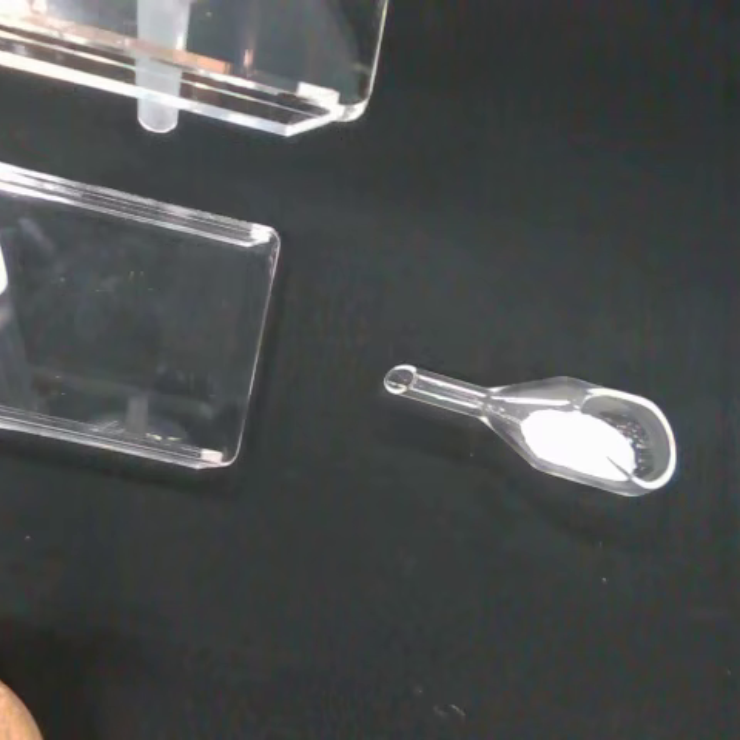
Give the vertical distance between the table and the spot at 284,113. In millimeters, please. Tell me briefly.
It's 180mm up.
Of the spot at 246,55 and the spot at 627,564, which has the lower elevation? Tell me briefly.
It's the spot at 627,564.
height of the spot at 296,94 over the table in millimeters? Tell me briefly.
Its height is 182mm.
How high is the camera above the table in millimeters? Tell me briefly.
It's 314mm up.
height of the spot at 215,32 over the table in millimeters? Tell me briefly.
It's 183mm up.
